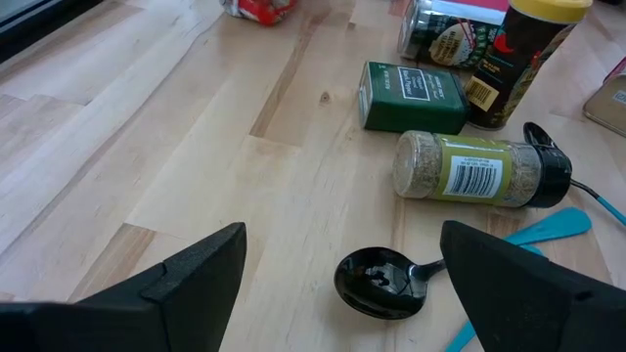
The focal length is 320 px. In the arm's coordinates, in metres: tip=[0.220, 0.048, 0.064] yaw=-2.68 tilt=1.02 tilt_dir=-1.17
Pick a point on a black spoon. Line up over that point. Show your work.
Black spoon: at (380, 284)
Spot straight below the gripper: (321, 306)
Offset right in the picture ≈ 0.027 m
Offset up in the picture ≈ 0.005 m
Picture right, in the arm's axes = (cos(yaw), sin(yaw)) = (cos(-2.68), sin(-2.68)) = (-0.895, -0.445)
Picture up, in the arm's axes = (-sin(yaw), cos(yaw)) = (0.445, -0.895)
Move = offset right × picture right + offset up × picture up = 0.027 × (-0.895, -0.445) + 0.005 × (0.445, -0.895) = (-0.022, -0.016) m
New position = tip + move = (0.220, 0.048) + (-0.022, -0.016) = (0.198, 0.032) m
Distance to move = √((-0.022)² + (-0.016)²) = 0.027 m
Already lined up (within 0.02 m)? 0.027 ≥ 0.02, so no
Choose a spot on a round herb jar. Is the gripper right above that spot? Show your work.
Round herb jar: at (469, 168)
Spot straight below the gripper: (321, 306)
Offset right in the picture ≈ 0.089 m
Offset up in the picture ≈ 0.073 m
Picture right, in the arm's axes = (cos(yaw), sin(yaw)) = (cos(-2.68), sin(-2.68)) = (-0.895, -0.445)
Picture up, in the arm's axes = (-sin(yaw), cos(yaw)) = (0.445, -0.895)
Move = offset right × picture right + offset up × picture up = 0.089 × (-0.895, -0.445) + 0.073 × (0.445, -0.895) = (-0.047, -0.105) m
New position = tip + move = (0.220, 0.048) + (-0.047, -0.105) = (0.173, -0.057) m
Distance to move = √((-0.047)² + (-0.105)²) = 0.115 m
Lined up (within 0.02 m)? 0.115 ≥ 0.02, so no
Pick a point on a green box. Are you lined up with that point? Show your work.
Green box: at (411, 96)
Spot straight below the gripper: (321, 306)
Offset right in the picture ≈ 0.069 m
Offset up in the picture ≈ 0.151 m
Picture right, in the arm's axes = (cos(yaw), sin(yaw)) = (cos(-2.68), sin(-2.68)) = (-0.895, -0.445)
Picture up, in the arm's axes = (-sin(yaw), cos(yaw)) = (0.445, -0.895)
Move = offset right × picture right + offset up × picture up = 0.069 × (-0.895, -0.445) + 0.151 × (0.445, -0.895) = (0.005, -0.166) m
New position = tip + move = (0.220, 0.048) + (0.005, -0.166) = (0.225, -0.118) m
Distance to move = √(0.005² + (-0.166)²) = 0.166 m
Lined up (within 0.02 m)? 0.166 ≥ 0.02, so no
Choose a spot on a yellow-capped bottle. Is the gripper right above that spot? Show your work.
Yellow-capped bottle: at (524, 59)
Spot straight below the gripper: (321, 306)
Offset right in the picture ≈ 0.145 m
Offset up in the picture ≈ 0.159 m
Picture right, in the arm's axes = (cos(yaw), sin(yaw)) = (cos(-2.68), sin(-2.68)) = (-0.895, -0.445)
Picture up, in the arm's axes = (-sin(yaw), cos(yaw)) = (0.445, -0.895)
Move = offset right × picture right + offset up × picture up = 0.145 × (-0.895, -0.445) + 0.159 × (0.445, -0.895) = (-0.059, -0.207) m
New position = tip + move = (0.220, 0.048) + (-0.059, -0.207) = (0.161, -0.159) m
Distance to move = √((-0.059)² + (-0.207)²) = 0.215 m
Lined up (within 0.02 m)? 0.215 ≥ 0.02, so no
